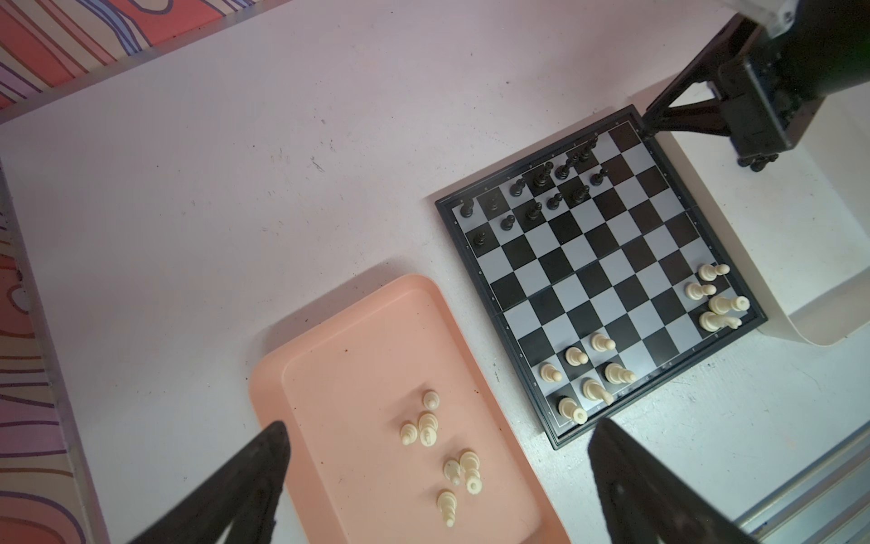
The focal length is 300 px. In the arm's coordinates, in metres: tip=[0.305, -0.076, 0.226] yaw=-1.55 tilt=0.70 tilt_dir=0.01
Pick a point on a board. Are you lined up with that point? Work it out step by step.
Board: pixel (590, 269)
Going straight down, the gripper lands at: (431, 376)
Gap right in the picture ≈ 0.160 m
Gap up in the picture ≈ 0.096 m
Picture right, in the arm's axes = (cos(yaw), sin(yaw)) = (cos(-1.55), sin(-1.55)) = (0.021, -1.000)
Picture up, in the arm's axes = (-sin(yaw), cos(yaw)) = (1.000, 0.021)
Move = gap right × picture right + gap up × picture up = 0.160 × (0.021, -1.000) + 0.096 × (1.000, 0.021) = (0.099, -0.158) m
Target = tip + move = (0.305, -0.076) + (0.099, -0.158) = (0.404, -0.234) m
Length of the move = √(0.099² + (-0.158)²) = 0.186 m
Lined up (within 0.02 m)? 0.186 ≥ 0.02, so no
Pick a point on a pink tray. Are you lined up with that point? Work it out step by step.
Pink tray: pixel (342, 382)
Going straight down, the gripper lands at: (431, 376)
Gap right in the picture ≈ -0.089 m
Gap up in the picture ≈ -0.005 m
Picture right, in the arm's axes = (cos(yaw), sin(yaw)) = (cos(-1.55), sin(-1.55)) = (0.021, -1.000)
Picture up, in the arm's axes = (-sin(yaw), cos(yaw)) = (1.000, 0.021)
Move = gap right × picture right + gap up × picture up = -0.089 × (0.021, -1.000) + (-0.005) × (1.000, 0.021) = (-0.007, 0.089) m
Target = tip + move = (0.305, -0.076) + (-0.007, 0.089) = (0.298, 0.013) m
Length of the move = √((-0.007)² + 0.089²) = 0.089 m
Lined up (within 0.02 m)? 0.089 ≥ 0.02, so no
